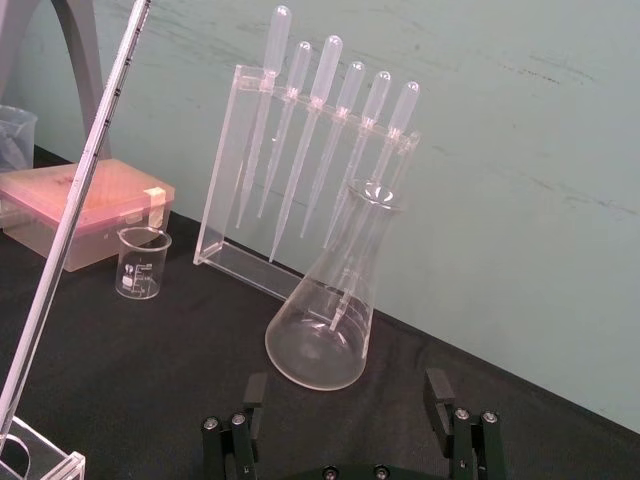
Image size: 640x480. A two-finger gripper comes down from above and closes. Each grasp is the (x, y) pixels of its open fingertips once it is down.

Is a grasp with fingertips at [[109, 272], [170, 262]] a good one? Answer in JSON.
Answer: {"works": true}

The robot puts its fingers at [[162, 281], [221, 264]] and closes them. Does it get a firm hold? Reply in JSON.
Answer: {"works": false, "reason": "finger_hits_object"}

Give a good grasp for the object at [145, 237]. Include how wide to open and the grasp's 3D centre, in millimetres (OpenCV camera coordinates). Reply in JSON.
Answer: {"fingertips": [[101, 263], [179, 270]], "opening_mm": 61, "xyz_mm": [-152, 18, 329]}

